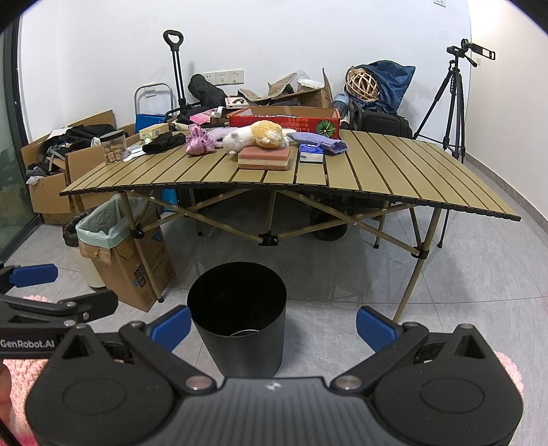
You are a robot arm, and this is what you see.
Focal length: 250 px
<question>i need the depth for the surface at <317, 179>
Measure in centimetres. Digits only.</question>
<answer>45.7</answer>
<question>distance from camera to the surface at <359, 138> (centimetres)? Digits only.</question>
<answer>74.9</answer>
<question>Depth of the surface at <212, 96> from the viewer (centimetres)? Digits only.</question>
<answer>119.7</answer>
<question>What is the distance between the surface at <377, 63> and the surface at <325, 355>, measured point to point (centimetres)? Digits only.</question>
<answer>135.4</answer>
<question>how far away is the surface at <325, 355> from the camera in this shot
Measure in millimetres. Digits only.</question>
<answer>695</answer>
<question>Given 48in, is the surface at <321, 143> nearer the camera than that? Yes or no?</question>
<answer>yes</answer>
